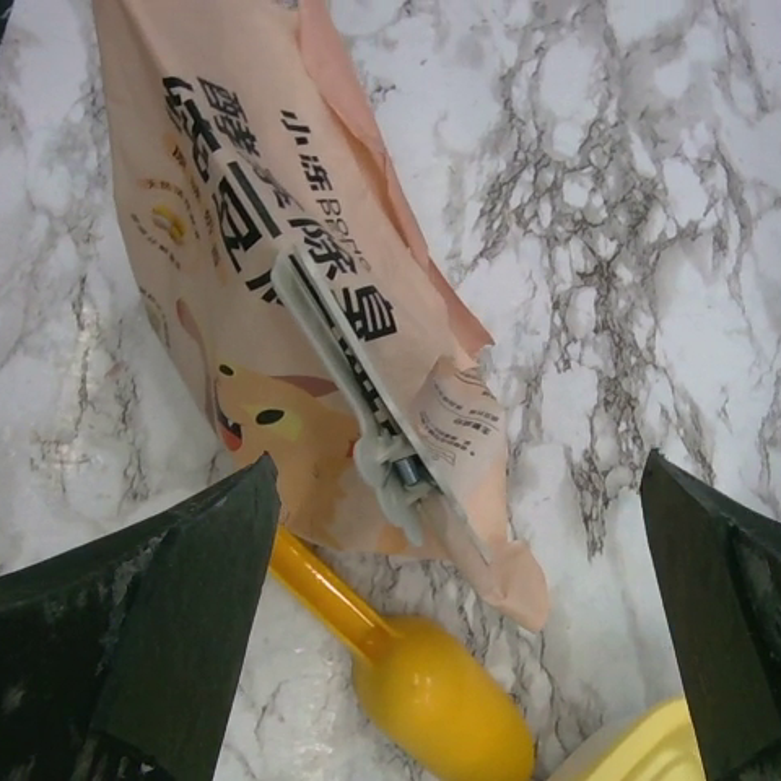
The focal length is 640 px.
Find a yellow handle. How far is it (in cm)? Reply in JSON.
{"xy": [352, 619], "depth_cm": 32.9}
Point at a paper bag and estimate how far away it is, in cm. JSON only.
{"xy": [249, 158], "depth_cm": 20.2}
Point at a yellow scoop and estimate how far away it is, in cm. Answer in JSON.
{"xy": [420, 684], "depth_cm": 31.3}
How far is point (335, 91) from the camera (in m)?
0.26
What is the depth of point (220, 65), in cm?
21.2
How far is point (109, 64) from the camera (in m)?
0.21
